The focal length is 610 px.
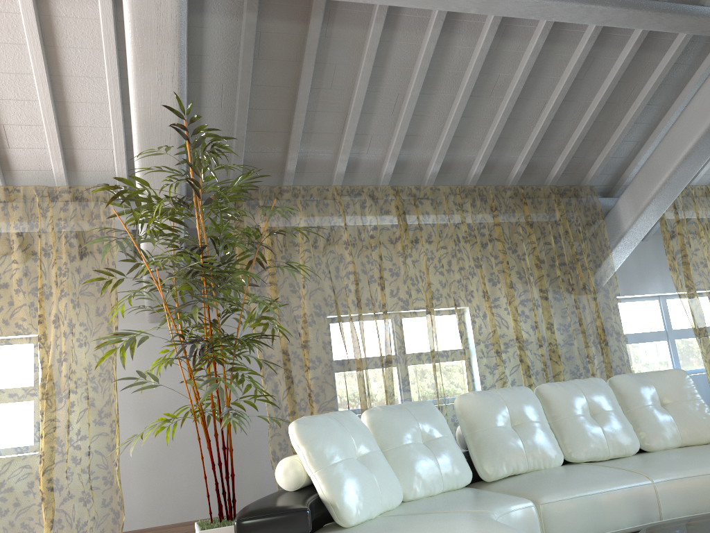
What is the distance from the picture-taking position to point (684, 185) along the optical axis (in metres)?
5.50

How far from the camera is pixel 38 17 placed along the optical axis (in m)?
3.65

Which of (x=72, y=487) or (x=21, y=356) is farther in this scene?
(x=21, y=356)

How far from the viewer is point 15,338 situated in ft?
35.3

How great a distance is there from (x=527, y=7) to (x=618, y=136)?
2.02 meters

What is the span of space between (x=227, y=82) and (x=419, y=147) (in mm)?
1716

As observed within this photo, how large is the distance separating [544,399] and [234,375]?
1726mm

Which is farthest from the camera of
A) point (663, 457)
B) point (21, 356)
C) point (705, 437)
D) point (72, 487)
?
point (21, 356)

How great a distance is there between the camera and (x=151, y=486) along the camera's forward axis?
500cm

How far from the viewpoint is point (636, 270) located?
22.7ft

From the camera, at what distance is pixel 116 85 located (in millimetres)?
4052

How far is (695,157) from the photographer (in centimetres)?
521

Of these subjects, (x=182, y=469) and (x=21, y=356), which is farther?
(x=21, y=356)

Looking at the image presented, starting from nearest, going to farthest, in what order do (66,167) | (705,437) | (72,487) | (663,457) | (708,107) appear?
(663,457) < (705,437) < (66,167) < (708,107) < (72,487)

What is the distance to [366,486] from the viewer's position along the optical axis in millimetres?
2312

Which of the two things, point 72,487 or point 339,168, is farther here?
point 72,487

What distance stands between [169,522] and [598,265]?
8.48 metres

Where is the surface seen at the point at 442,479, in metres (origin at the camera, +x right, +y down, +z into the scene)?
(0.38, 0.94, 2.71)

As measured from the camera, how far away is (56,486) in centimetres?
1007

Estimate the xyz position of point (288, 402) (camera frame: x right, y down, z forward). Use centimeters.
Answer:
(-154, 315, 1431)

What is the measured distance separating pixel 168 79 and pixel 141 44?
0.83 feet

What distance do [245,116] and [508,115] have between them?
2.14 metres

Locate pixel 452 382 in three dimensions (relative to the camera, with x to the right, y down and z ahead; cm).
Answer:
(160, 191, 1010)
